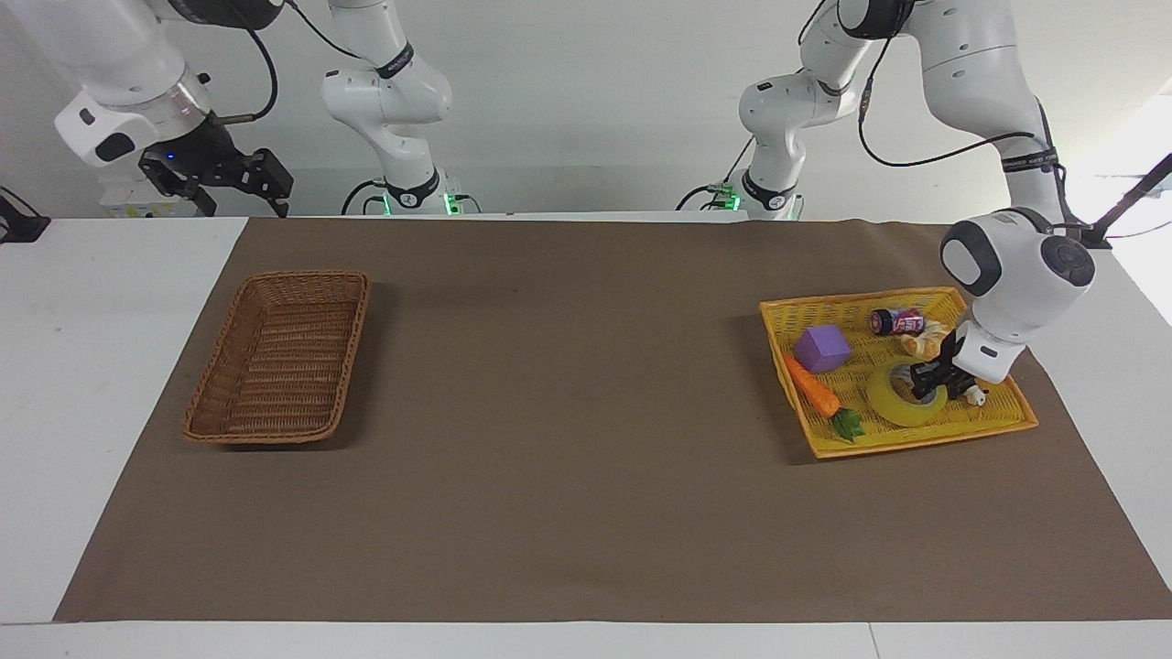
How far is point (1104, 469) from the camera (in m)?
0.941
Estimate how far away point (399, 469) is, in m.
0.907
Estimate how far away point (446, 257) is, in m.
1.178
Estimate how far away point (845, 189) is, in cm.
201.0
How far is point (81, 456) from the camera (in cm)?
90.6
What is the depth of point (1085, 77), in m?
1.682
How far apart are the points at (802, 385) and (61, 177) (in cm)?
232.7
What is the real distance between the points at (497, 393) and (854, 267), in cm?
77.7
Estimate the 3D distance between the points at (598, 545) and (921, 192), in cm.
188.6
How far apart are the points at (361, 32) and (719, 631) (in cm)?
111.2
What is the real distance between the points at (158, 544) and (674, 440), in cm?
79.9
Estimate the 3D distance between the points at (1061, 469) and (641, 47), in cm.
135.1
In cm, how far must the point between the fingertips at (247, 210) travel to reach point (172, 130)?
18.2
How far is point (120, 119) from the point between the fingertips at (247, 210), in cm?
21.1
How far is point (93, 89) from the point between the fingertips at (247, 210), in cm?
23.5
